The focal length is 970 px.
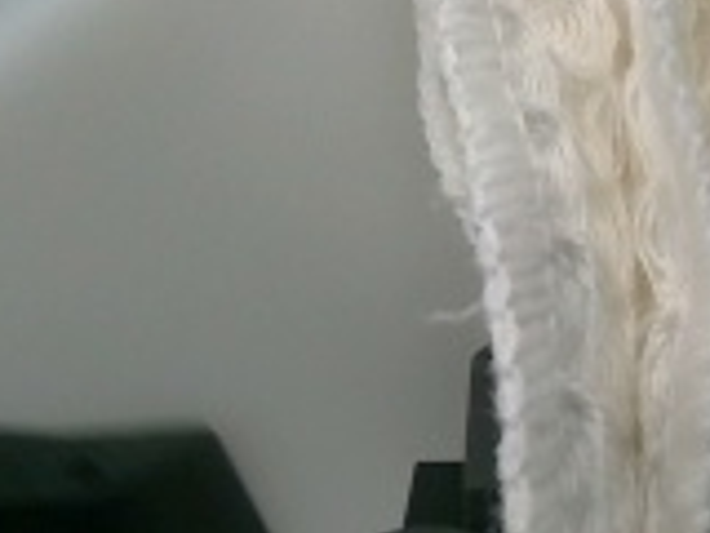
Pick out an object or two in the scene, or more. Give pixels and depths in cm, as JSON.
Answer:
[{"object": "cloth", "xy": [641, 268], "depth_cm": 7.9}]

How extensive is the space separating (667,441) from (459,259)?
0.208 feet

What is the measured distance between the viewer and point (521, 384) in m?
0.07

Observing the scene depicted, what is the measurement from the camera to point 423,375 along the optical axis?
14.1 cm

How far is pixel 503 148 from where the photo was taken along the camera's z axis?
78 mm

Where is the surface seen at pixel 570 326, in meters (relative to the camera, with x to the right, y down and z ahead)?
(0.017, 0.005, 0.076)

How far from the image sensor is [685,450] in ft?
0.24

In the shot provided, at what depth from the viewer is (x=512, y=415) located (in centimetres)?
7.3

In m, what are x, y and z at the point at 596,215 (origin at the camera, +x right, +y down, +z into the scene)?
(0.020, -0.004, 0.080)

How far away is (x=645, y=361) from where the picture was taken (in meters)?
0.08

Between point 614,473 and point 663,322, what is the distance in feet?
0.04

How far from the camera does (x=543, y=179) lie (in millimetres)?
79

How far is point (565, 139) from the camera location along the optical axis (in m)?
0.08

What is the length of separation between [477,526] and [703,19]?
0.166ft

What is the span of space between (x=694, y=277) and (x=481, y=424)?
2.5 centimetres
